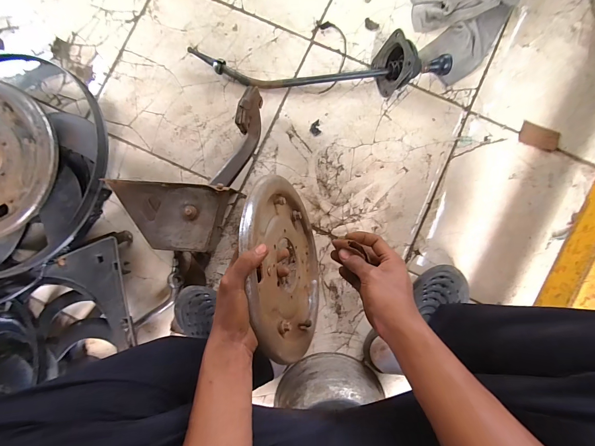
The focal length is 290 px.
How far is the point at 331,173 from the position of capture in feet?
2.125

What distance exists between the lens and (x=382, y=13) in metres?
0.657

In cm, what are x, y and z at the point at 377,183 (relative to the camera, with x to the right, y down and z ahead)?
(17.9, -8.9, 64.6)

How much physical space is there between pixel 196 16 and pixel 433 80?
1.823ft

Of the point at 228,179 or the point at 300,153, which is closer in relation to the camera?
the point at 228,179

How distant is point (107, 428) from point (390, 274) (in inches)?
14.11

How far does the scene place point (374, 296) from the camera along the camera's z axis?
0.348 m

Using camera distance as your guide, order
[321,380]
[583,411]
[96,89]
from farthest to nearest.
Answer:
[96,89] > [321,380] > [583,411]

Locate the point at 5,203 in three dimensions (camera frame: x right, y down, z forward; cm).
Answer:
(-52.7, -3.6, 51.8)

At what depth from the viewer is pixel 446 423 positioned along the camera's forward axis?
0.292 m

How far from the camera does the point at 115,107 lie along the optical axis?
2.117 ft

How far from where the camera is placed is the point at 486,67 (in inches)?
25.61

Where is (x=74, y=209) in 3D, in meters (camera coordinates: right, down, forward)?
(-0.420, -0.025, 0.541)

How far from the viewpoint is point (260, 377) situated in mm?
515

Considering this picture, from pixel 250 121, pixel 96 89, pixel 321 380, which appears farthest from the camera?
pixel 96 89

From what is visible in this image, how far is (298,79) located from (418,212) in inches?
15.78

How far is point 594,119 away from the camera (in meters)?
0.637

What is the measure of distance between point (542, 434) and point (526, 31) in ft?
2.605

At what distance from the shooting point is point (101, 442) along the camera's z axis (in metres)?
0.284

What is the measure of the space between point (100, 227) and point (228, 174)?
0.301 m

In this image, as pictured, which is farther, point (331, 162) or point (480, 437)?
point (331, 162)

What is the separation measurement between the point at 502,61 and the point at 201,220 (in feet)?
2.477

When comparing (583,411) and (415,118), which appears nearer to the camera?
(583,411)
